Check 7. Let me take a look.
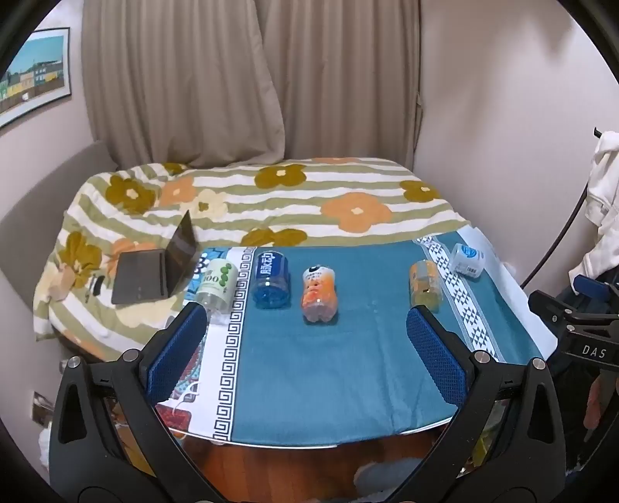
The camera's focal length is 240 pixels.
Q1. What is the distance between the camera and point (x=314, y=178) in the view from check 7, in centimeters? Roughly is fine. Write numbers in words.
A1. One hundred sixteen centimetres.

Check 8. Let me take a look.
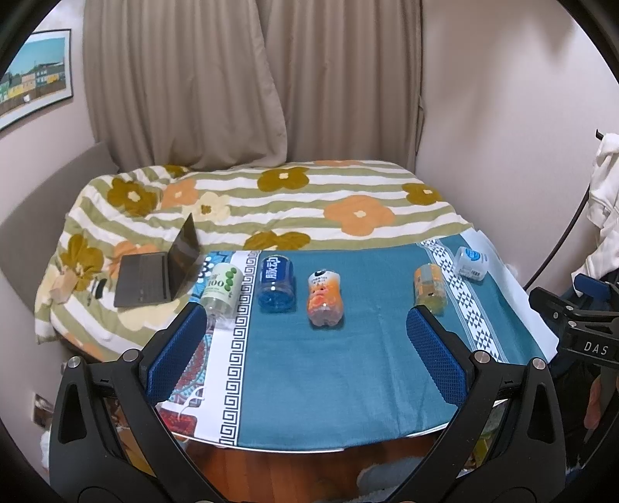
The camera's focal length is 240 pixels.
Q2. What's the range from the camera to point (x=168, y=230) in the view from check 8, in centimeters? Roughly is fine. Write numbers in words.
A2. Ninety-one centimetres.

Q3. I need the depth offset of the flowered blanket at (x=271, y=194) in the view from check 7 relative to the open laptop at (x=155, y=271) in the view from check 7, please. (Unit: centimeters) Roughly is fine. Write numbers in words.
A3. Thirty-five centimetres.

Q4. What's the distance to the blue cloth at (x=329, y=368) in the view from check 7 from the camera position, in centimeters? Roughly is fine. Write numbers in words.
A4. Thirty-two centimetres.

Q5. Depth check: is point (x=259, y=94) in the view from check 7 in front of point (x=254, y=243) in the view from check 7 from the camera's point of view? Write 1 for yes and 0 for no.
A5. 0

